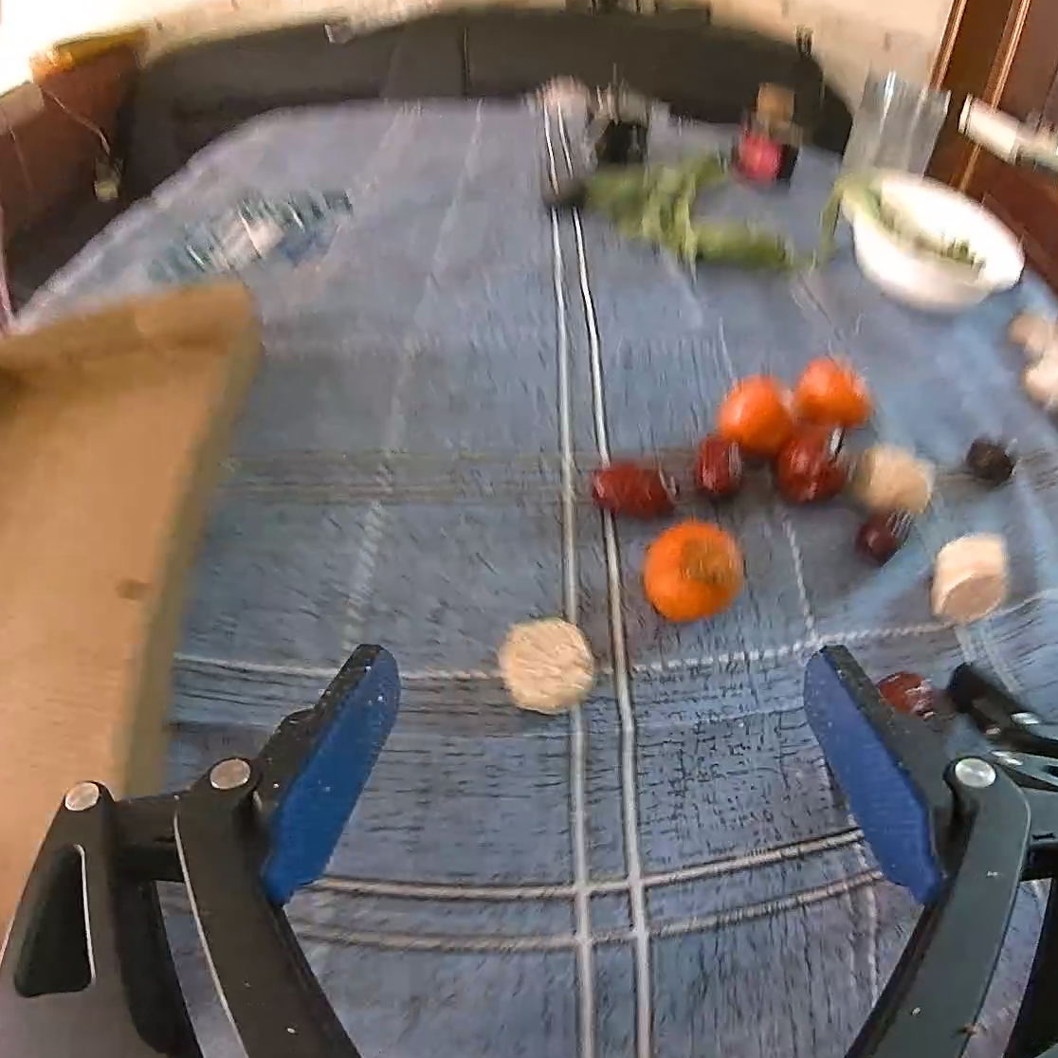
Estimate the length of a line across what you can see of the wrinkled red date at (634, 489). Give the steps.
Real size ≈ 3.1 cm
Edges: (592, 481), (674, 498)
Apparent size = sqrt((674 - 592)^2 + (498 - 481)^2) = 84 px
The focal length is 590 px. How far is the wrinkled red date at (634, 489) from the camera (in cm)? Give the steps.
Distance from the camera = focal length * real size / apparent size = 590 * 3.1 / 84 = 21.8 cm
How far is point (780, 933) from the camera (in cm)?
12.4
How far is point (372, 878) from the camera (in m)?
0.123
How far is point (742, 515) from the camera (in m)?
0.222
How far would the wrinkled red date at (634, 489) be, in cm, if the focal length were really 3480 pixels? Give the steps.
Distance from the camera = focal length * real size / apparent size = 3480 * 3.1 / 84 = 128.4 cm
